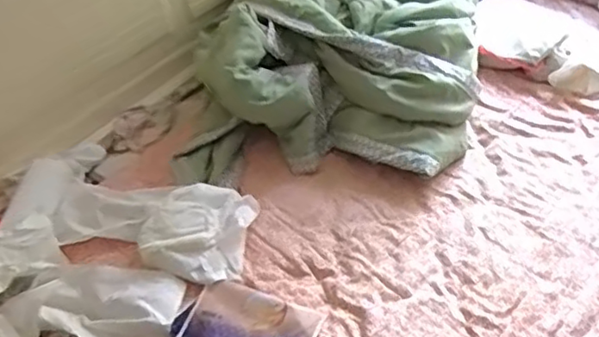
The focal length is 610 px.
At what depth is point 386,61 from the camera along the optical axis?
1.179 meters

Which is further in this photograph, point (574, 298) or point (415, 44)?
point (415, 44)

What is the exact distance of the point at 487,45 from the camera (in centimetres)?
139.5

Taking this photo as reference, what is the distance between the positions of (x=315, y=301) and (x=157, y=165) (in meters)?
0.469

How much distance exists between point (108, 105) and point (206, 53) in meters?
0.257

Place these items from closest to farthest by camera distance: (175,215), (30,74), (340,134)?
(175,215)
(340,134)
(30,74)

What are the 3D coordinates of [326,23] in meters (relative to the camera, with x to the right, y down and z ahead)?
(0.058, -0.288, 1.248)

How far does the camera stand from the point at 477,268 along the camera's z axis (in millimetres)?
1002

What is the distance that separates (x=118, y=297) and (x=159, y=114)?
18.33 inches

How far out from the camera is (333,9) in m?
1.326

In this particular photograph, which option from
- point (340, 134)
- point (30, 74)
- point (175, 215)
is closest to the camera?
point (175, 215)

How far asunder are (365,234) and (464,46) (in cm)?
46.0

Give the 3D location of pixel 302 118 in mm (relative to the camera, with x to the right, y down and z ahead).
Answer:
(10, -94, 1182)

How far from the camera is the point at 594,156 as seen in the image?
117.1cm

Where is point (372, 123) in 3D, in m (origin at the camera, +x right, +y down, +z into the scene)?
(0.142, -0.085, 1.166)

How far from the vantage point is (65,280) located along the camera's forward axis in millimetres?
1002

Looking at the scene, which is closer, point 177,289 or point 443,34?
point 177,289

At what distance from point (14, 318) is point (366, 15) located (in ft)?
2.763

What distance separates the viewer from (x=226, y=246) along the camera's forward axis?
103.6cm

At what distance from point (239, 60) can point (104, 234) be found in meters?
0.387

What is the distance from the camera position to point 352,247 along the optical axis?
3.489 feet

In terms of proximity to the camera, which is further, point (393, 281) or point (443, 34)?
point (443, 34)

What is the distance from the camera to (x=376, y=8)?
1307 millimetres
